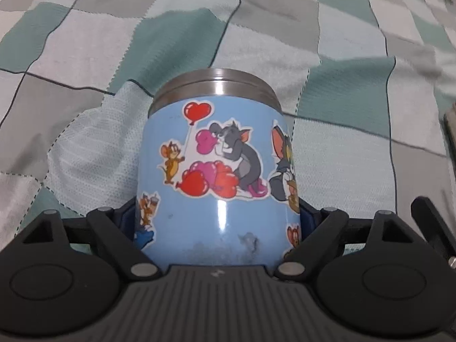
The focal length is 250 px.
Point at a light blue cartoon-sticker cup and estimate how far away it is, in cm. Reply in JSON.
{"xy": [219, 199], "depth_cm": 8.7}
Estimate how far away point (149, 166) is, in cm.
10.3
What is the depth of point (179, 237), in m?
0.08
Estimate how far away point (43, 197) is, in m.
0.14
